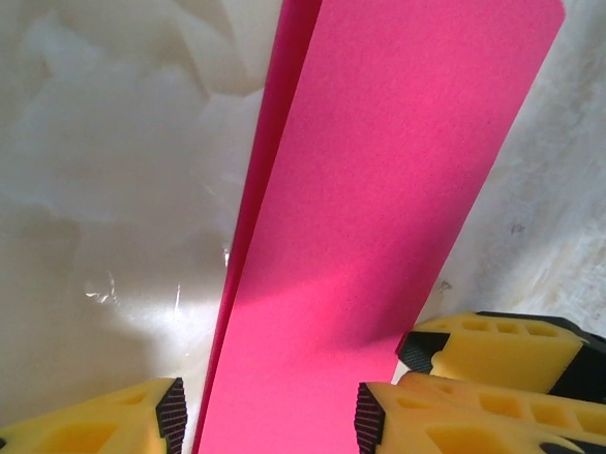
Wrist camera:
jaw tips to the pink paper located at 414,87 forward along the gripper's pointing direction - 4.6 cm
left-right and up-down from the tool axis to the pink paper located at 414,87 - right by 3.7 cm; up by 6.4 cm
